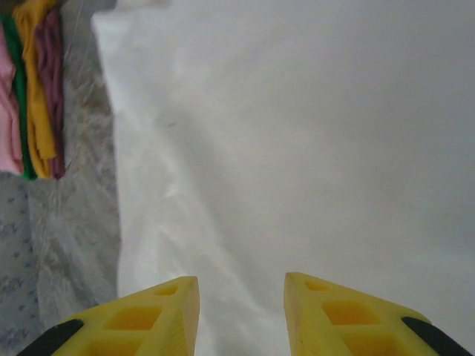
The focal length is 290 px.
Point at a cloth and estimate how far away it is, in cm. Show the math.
Pixel: (48, 40)
Endpoints: (46, 15), (61, 176)
Size in the image = sqrt((61 - 46)**2 + (176 - 15)**2) = 162 px
Actual size ~ 19.9 cm
Distance = focal length * actual size / size in the image = 290 * 19.9 / 162 = 35.6 cm
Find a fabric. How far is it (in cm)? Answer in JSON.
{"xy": [13, 44], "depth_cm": 33.8}
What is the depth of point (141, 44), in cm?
24.3
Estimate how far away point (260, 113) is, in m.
0.17
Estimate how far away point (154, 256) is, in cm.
26.0
